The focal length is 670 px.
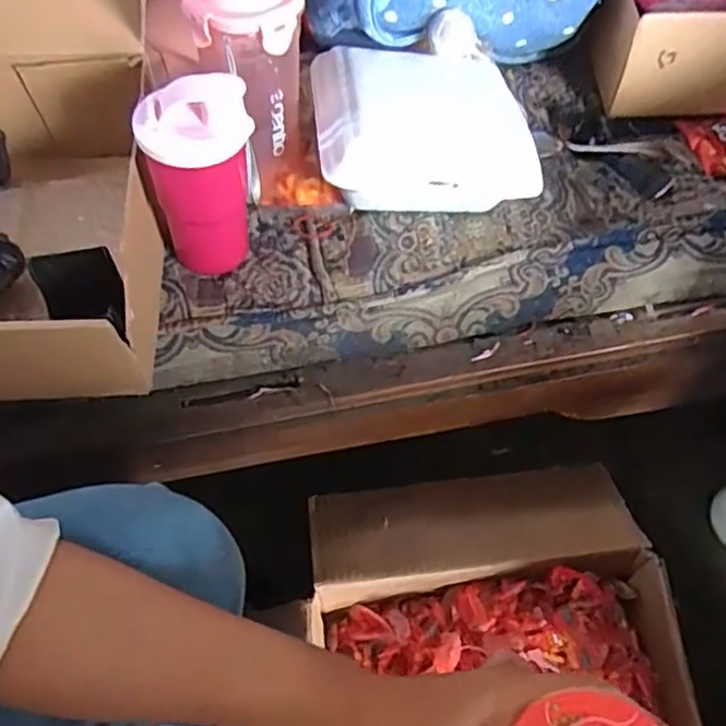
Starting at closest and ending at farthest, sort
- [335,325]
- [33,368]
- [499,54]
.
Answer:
[33,368] < [335,325] < [499,54]

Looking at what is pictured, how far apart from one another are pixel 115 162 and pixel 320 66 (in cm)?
20.8

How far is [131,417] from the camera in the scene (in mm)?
556

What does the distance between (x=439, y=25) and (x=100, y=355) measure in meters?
0.436

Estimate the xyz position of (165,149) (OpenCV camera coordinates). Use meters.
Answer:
(-0.134, -0.145, 0.461)

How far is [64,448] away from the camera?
0.554 meters

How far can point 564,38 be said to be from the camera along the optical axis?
68.5cm

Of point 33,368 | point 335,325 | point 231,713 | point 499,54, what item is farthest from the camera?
point 499,54

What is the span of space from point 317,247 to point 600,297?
0.822 feet

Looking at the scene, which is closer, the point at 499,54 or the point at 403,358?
the point at 403,358

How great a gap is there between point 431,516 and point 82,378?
1.213 ft

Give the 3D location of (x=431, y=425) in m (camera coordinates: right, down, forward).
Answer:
(0.064, 0.059, 0.626)

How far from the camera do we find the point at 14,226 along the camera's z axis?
0.575m

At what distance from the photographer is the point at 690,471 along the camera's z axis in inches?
33.07

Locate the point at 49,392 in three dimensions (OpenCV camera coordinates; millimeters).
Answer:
(-230, 22, 492)

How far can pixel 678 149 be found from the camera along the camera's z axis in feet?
2.192

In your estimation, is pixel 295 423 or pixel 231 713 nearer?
pixel 231 713

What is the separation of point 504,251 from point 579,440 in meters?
0.385

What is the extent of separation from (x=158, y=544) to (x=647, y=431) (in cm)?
67.9

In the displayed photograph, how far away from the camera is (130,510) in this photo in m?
0.381

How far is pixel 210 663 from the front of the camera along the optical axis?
30.0cm

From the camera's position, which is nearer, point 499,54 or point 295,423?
point 295,423

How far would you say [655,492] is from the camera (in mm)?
849
